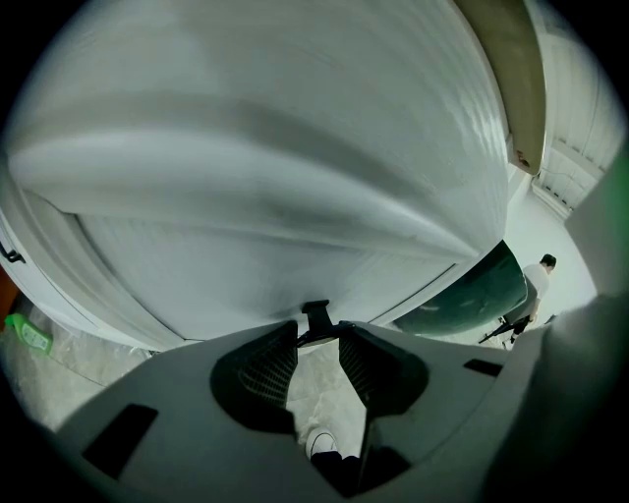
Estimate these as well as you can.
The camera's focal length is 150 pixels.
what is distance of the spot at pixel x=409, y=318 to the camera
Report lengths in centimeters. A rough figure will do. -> roughly 68 cm
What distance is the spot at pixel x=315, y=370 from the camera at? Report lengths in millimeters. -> roughly 452 mm
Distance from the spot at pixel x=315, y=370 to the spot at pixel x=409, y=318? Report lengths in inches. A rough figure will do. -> roughly 22 in
